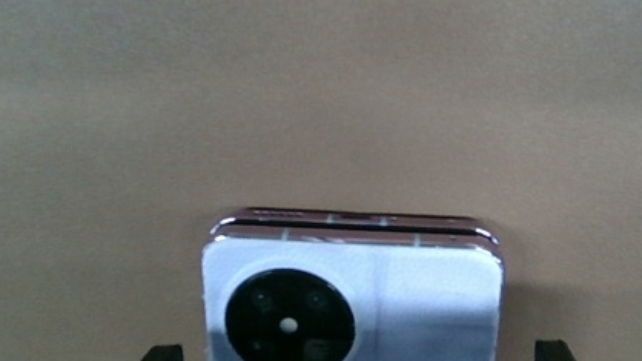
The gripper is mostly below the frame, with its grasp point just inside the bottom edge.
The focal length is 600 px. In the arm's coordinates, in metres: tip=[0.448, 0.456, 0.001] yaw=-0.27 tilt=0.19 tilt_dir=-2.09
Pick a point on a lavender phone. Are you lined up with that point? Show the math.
Lavender phone: pixel (349, 355)
Going straight down, the gripper lands at: (361, 352)
Gap right in the image: about 0.000 m
Gap up in the image: about 0.012 m
Image right, in the arm's axes = (cos(yaw), sin(yaw)) = (cos(-0.27), sin(-0.27)) = (0.964, -0.267)
Image up, in the arm's axes = (-sin(yaw), cos(yaw)) = (0.267, 0.964)
Move = gap right * image right + gap up * image up = 0.000 * (0.964, -0.267) + 0.012 * (0.267, 0.964) = (0.003, 0.012) m
Goal = tip + move = (0.448, 0.456) + (0.003, 0.012) = (0.451, 0.468) m
Distance to move = sqrt(0.003^2 + 0.012^2) = 0.012 m
Lined up (within 0.02 m)? 0.012 < 0.02, so yes
